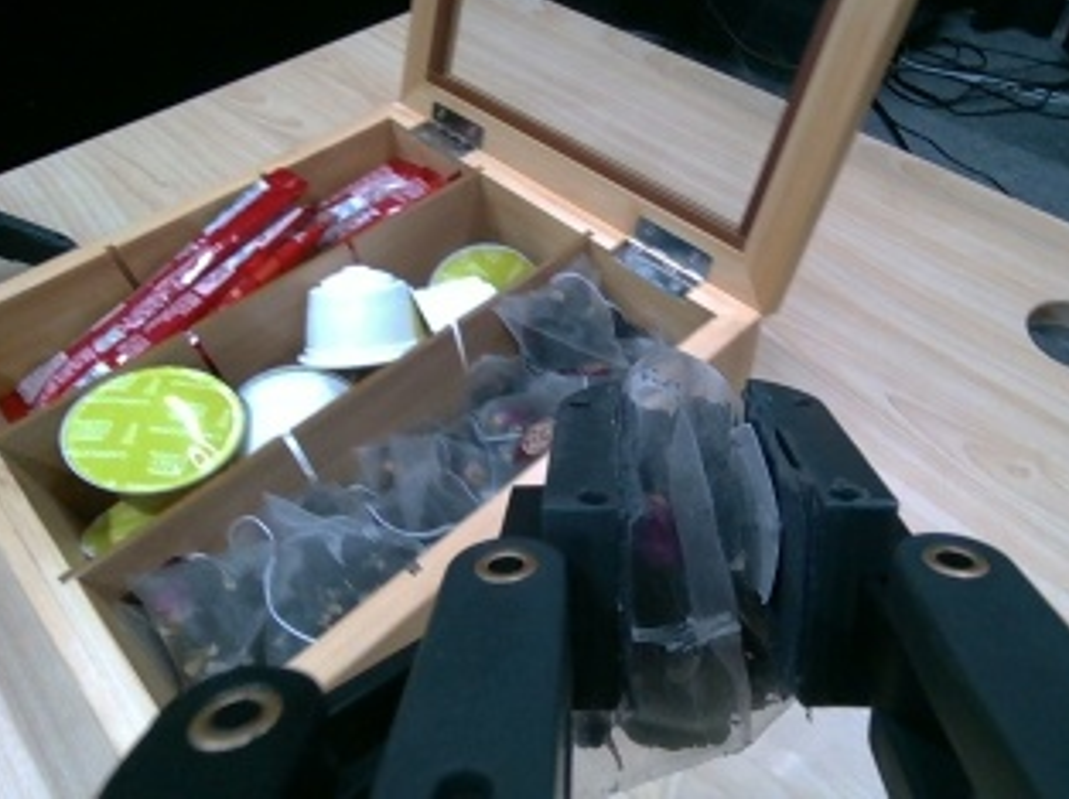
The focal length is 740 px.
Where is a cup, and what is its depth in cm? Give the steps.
Pixel: (363, 326)
Opposite edges: (309, 317), (414, 317)
Apparent size = 414 - 309 = 105 px
True size ~ 3.9 cm
Depth = focal length * true size / apparent size = 740 * 3.9 / 105 = 27.5 cm
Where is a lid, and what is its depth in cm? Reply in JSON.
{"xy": [151, 431], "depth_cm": 24.4}
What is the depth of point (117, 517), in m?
0.254
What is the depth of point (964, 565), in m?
0.072
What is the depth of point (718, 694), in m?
0.084
